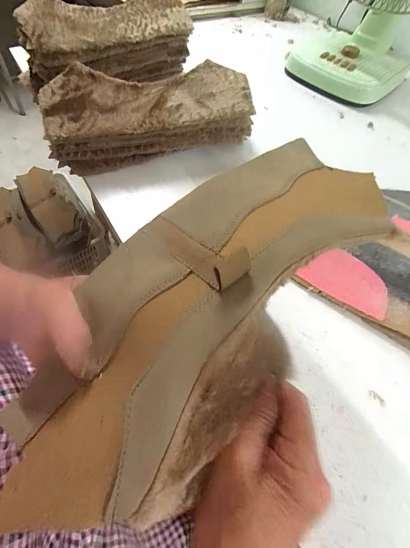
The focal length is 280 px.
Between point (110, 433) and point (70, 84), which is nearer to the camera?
point (110, 433)

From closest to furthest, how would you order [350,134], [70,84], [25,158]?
1. [70,84]
2. [350,134]
3. [25,158]

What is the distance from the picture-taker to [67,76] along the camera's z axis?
0.357m

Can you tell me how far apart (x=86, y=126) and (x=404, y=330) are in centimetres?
49.7

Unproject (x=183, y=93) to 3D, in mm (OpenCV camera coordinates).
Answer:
(-36, -308, 426)

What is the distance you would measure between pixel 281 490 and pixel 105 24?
69.5cm

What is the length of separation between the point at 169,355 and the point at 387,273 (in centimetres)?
34.1

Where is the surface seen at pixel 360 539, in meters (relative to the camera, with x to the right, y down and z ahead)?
(0.127, 0.218, 0.311)

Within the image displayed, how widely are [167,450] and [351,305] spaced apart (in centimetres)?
31.9

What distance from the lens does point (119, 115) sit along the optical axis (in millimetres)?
388

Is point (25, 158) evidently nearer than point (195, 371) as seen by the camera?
No

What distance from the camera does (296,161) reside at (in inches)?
9.78

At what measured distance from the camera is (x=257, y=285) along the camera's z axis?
163 millimetres

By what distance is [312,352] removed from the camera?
37.5 cm

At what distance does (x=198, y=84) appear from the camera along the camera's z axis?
0.435 metres

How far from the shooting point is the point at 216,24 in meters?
0.788

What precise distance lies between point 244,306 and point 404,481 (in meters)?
0.296

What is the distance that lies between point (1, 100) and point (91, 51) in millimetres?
1503

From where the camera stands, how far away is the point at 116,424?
0.157 metres

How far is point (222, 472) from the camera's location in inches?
7.99

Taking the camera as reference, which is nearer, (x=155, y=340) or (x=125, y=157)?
(x=155, y=340)

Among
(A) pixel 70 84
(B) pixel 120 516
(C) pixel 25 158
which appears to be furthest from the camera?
(C) pixel 25 158

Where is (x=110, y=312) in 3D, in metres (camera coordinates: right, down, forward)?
(-0.062, 0.022, 0.184)
